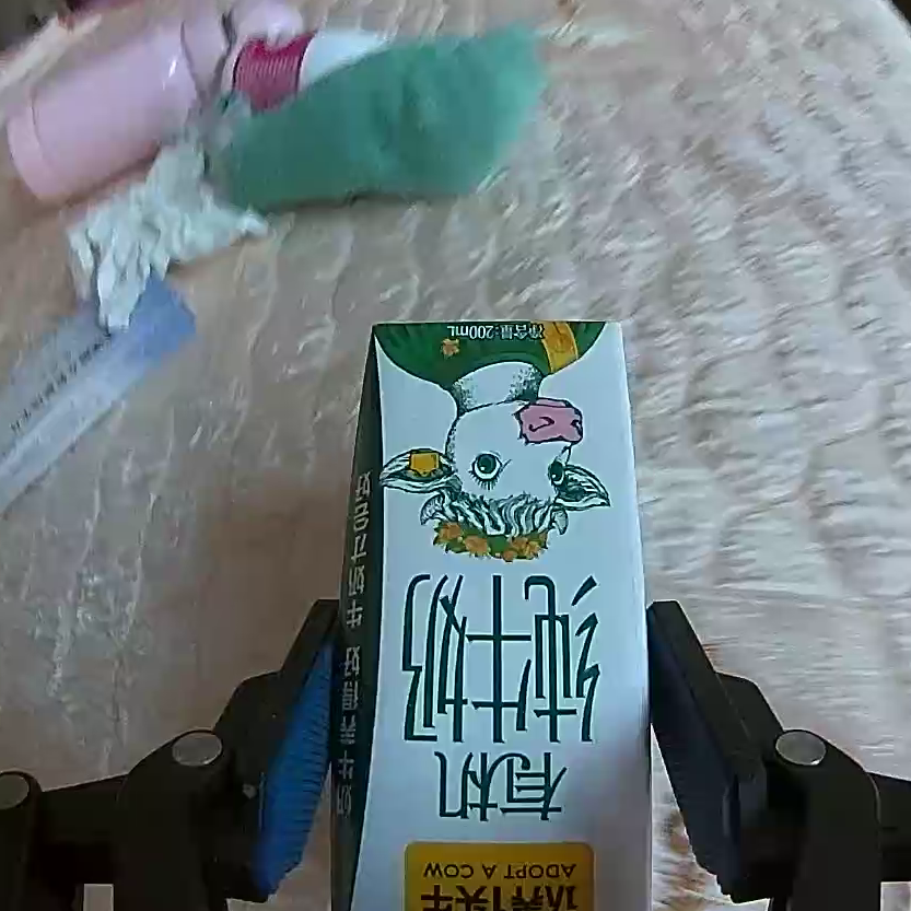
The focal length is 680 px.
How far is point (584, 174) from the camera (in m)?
0.237
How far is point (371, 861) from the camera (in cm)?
8.1
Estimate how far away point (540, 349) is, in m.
0.117
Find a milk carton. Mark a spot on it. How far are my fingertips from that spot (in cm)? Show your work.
Where the fingertips would meet: at (490, 634), depth ≈ 12.9 cm
Milk carton: at (501, 656), depth ≈ 9.3 cm
Ahead = object depth - fingertip depth = 9.3 - 12.9 = -3.6 cm
Right of the fingertips ≈ 0.1 cm
Down from the fingertips ≈ -0.7 cm
Straight-line distance = sqrt(ahead^2 + right^2 + down^2) = sqrt((-3.6)^2 + 0.1^2 + (-0.7)^2) = 3.7 cm
